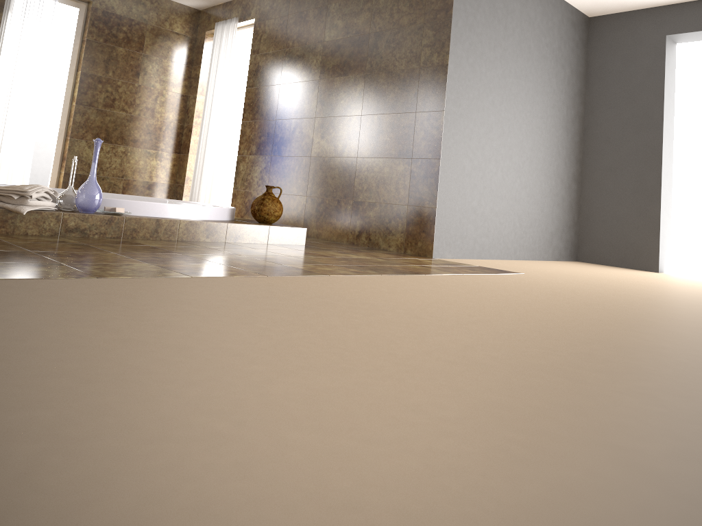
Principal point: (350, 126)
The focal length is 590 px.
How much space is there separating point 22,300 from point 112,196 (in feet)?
12.5

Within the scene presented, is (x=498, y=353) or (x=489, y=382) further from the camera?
(x=498, y=353)

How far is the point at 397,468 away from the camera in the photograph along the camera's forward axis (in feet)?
2.33

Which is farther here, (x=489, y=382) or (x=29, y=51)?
(x=29, y=51)

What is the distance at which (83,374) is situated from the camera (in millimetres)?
931

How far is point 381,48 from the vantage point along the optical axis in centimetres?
493

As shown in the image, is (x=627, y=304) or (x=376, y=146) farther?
(x=376, y=146)

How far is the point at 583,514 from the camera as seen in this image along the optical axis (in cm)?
64

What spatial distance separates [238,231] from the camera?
3.81m

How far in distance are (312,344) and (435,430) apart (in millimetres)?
483

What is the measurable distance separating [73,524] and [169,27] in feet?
22.6

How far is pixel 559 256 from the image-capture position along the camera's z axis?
18.2ft

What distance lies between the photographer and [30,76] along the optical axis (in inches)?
231

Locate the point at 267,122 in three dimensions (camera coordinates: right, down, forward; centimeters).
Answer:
(-83, -5, 590)

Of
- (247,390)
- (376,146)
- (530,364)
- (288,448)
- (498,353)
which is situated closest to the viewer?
(288,448)

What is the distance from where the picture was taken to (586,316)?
84.4 inches

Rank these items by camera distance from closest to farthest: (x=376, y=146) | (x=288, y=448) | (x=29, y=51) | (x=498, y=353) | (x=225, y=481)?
(x=225, y=481), (x=288, y=448), (x=498, y=353), (x=376, y=146), (x=29, y=51)

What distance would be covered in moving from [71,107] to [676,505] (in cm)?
654

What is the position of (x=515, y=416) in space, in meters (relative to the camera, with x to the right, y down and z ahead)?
(0.26, 0.46, 0.94)

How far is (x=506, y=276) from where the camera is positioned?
11.2 feet

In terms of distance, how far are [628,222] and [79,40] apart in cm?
586

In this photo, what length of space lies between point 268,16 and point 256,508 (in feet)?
19.3

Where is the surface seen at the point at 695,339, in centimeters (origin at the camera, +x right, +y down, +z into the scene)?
(109, 67, 188)
